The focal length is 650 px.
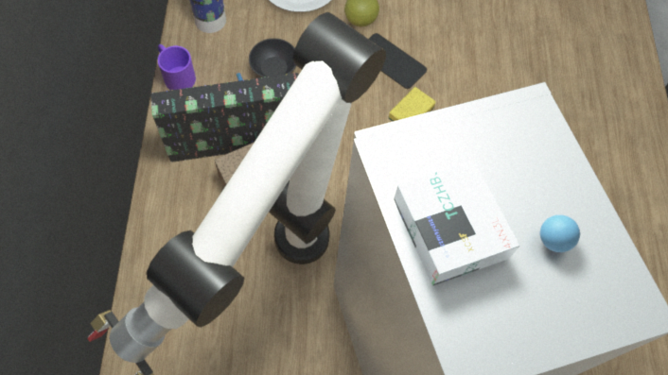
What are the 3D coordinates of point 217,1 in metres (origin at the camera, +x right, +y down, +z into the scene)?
(-0.265, -0.423, 1.466)

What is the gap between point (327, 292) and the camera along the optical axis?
1.283m

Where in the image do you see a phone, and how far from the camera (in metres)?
[399,63], 1.517 metres

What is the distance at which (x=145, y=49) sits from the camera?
2161mm

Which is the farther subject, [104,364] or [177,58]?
[177,58]

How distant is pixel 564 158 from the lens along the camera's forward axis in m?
0.764

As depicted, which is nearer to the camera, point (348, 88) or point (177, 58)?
point (348, 88)

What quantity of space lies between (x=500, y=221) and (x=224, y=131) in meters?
0.764

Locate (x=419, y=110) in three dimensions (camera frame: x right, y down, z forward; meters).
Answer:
(0.188, -0.171, 1.443)

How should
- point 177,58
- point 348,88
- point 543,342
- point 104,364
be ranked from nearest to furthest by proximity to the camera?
point 543,342, point 348,88, point 104,364, point 177,58

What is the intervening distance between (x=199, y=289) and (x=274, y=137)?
0.212 meters

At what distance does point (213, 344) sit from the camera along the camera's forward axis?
1229mm

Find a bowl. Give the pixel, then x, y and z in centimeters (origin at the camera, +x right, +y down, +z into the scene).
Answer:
[272,58], at (-14.5, -30.3, 151.5)

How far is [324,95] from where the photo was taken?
2.753 ft

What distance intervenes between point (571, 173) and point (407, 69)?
80.4 cm

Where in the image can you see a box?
[217,115]

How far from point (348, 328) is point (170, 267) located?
52.7 cm

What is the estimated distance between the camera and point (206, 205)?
1.351 meters

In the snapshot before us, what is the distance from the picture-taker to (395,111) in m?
1.438

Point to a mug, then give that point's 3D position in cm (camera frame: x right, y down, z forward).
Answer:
(173,63), at (-36.8, -28.5, 147.9)

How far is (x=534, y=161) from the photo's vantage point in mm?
760
